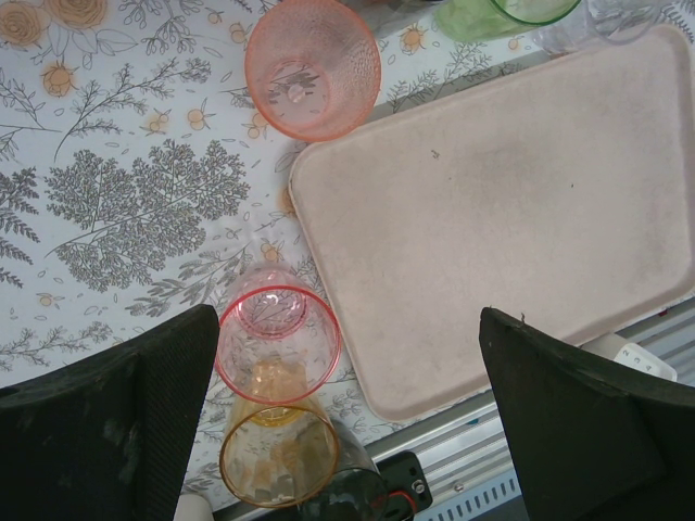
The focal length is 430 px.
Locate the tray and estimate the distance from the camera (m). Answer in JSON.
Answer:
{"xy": [509, 185], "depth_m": 0.381}

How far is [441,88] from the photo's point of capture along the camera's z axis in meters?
0.351

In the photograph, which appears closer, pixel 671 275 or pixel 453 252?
pixel 453 252

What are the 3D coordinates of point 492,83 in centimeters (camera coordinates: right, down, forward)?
(12.5, -14.9, 35.4)

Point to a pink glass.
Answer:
[280, 342]

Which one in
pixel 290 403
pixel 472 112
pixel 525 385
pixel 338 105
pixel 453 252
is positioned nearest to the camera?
pixel 525 385

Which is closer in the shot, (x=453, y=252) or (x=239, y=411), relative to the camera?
(x=239, y=411)

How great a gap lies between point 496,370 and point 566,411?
4.2cm

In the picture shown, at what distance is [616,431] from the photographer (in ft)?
0.238

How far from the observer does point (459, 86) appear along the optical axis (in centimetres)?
35.4

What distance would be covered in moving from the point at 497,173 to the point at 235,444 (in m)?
0.315

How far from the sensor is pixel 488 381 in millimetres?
425

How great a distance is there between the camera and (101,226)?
322mm

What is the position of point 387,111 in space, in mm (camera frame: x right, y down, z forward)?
(36, -122, 346)

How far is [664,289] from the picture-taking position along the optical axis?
1.461 feet

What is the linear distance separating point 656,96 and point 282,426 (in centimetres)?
45.9

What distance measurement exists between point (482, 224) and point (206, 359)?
30.6 cm

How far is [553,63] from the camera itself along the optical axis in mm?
359

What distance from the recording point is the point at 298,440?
0.368 meters
